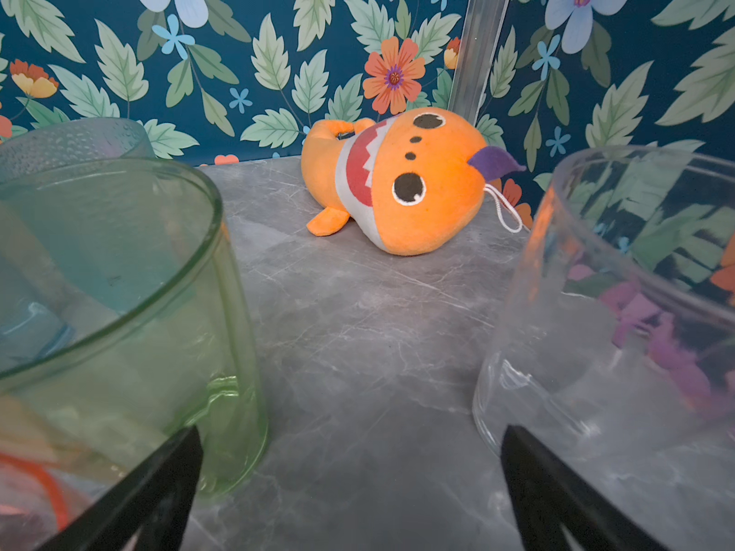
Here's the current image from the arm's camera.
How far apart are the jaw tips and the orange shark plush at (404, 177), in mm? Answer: ~179 millimeters.
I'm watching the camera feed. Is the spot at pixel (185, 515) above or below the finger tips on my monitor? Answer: Below.
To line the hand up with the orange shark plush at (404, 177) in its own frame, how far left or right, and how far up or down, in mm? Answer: 43 millimeters right and 43 millimeters up.
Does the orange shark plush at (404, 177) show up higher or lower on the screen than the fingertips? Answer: Higher.
